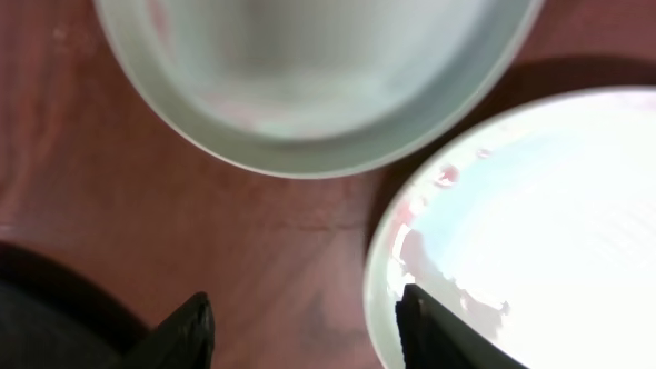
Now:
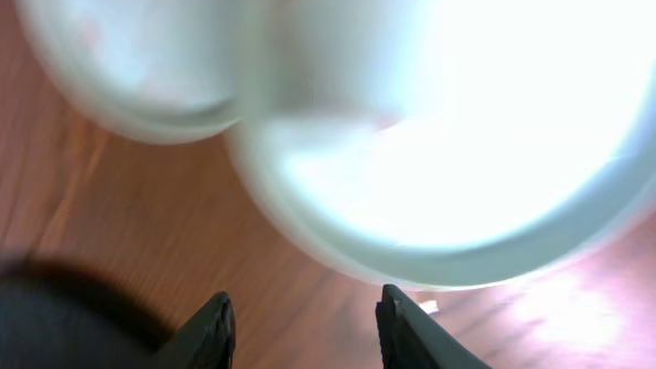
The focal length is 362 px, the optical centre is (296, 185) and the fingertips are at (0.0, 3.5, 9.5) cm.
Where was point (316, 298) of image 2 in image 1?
[287, 291]
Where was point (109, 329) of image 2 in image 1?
[67, 319]
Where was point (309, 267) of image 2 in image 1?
[280, 261]
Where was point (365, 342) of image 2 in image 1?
[336, 336]
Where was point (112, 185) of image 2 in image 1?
[68, 168]
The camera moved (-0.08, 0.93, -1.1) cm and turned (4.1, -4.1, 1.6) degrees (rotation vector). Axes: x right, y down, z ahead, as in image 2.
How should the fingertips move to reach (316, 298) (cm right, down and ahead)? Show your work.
Match in image 1: (287, 291)
Lens distortion: small
Corrected for the turn = (287, 291) rotated by (-4.1, 4.1, -1.6) degrees = (316, 320)
Parallax in y = 320 - 298 = 22 px
Pixels from centre = 320 - 185 = 135 px
Depth = (focal length * move down - pixels from centre * move ahead) / parallax = (362 * 0.93 - 135 * (-1.1)) / 22 = (336.66 - (-148.5)) / 22 = 485.16 / 22 = 22.1 cm
Right of the camera = (x - centre x) * depth / focal length = (316 - 296) * 22.1 / 362 = 1.2 cm
Down from the camera = (y - centre y) * depth / focal length = (298 - 185) * 22.1 / 362 = 6.9 cm
From the fingertips = (right, down, depth) - fingertips = (1.2, 6.9, 22.1) - (0.0, 3.5, 9.5) = (1.2, 3.4, 12.6) cm
Between the fingers? no
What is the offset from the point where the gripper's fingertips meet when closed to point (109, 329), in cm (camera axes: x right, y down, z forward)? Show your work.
Match in image 1: (67, 319)
Lens distortion: small
Corrected for the turn = (67, 319) rotated by (-4.1, 4.1, -1.6) degrees = (100, 349)
Parallax in y = 349 - 329 = 20 px
Pixels from centre = 349 - 185 = 164 px
Depth = (focal length * move down - pixels from centre * move ahead) / parallax = (362 * 0.93 - 164 * (-1.1)) / 20 = (336.66 - (-180.4)) / 20 = 517.06 / 20 = 25.9 cm
Right of the camera ≈ -13.6 cm
Down from the camera ≈ 10.4 cm
From the fingertips = (right, down, depth) - fingertips = (-13.6, 10.4, 25.9) - (0.0, 3.5, 9.5) = (-13.6, 6.9, 16.4) cm
Between the fingers? no
